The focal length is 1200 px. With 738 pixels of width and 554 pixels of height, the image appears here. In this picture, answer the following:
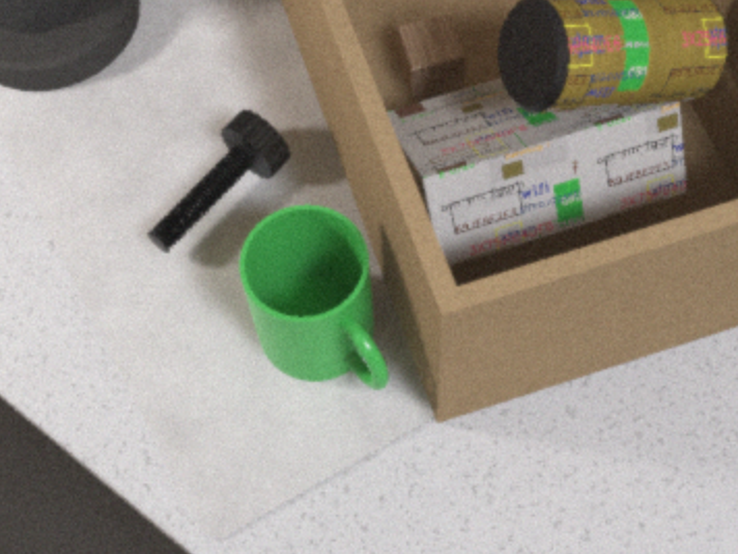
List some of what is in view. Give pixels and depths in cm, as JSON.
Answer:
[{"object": "mug", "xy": [305, 283], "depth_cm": 79.9}, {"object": "box", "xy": [533, 164], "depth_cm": 72.0}]

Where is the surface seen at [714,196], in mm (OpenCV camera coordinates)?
(233, -55, 817)

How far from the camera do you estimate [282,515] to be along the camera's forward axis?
0.74 meters

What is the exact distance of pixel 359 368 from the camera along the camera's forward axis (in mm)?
747

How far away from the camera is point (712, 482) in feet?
2.43

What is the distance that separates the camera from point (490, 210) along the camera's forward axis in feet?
2.39

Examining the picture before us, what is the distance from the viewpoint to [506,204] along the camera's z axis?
2.393ft

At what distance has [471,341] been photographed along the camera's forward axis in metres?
0.65

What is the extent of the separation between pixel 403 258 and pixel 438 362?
0.202ft

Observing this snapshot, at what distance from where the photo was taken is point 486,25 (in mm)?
885

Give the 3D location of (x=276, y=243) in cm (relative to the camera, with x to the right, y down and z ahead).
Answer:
(-5.7, -2.1, 74.4)

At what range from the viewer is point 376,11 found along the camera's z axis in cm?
89.4
